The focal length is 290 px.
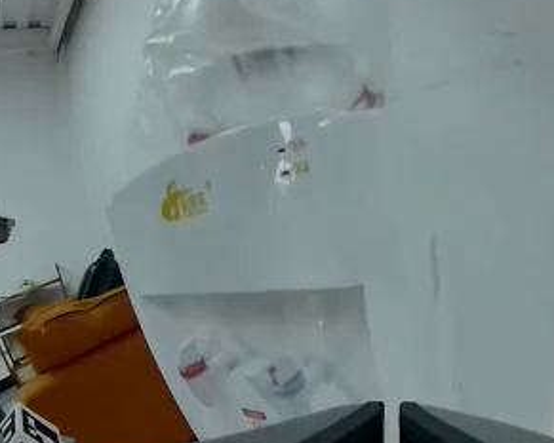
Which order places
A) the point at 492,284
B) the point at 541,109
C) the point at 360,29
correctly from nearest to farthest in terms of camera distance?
1. the point at 541,109
2. the point at 492,284
3. the point at 360,29

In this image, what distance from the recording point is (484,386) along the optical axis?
355 mm

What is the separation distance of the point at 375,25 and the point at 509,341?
22.81 inches

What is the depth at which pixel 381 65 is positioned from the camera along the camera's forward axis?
436 millimetres

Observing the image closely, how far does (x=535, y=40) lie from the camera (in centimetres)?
26.8

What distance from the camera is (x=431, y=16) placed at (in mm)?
372

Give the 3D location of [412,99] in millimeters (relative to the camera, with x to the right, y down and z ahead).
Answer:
(195, -199, 407)

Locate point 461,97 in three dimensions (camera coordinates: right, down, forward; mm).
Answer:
(252, -195, 353)

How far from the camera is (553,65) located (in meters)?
0.26

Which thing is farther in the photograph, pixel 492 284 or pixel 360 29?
pixel 360 29

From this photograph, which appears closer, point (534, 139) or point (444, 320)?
point (534, 139)

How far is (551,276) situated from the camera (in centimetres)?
27.7

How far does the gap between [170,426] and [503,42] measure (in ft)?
4.01

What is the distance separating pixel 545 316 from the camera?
11.11 inches

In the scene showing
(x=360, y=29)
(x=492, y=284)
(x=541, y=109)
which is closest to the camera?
(x=541, y=109)

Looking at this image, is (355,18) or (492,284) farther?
(355,18)

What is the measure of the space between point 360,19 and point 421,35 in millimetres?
119

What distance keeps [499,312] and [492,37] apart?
0.43 meters

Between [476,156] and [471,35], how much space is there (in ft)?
0.63

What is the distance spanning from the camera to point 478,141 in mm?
342

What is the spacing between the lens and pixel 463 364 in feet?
1.25

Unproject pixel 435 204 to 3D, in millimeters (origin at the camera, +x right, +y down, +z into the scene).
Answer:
(236, -33, 397)

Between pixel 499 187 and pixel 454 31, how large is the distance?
0.835ft
